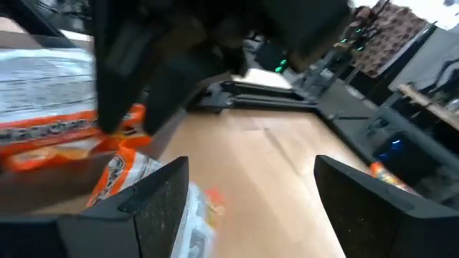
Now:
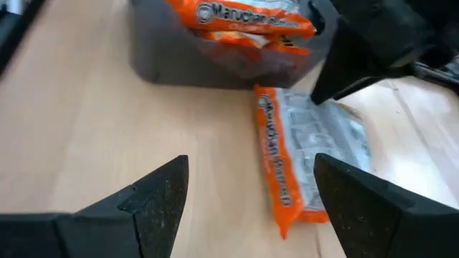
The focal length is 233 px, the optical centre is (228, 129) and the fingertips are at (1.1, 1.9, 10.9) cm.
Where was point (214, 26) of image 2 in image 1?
[11, 150]
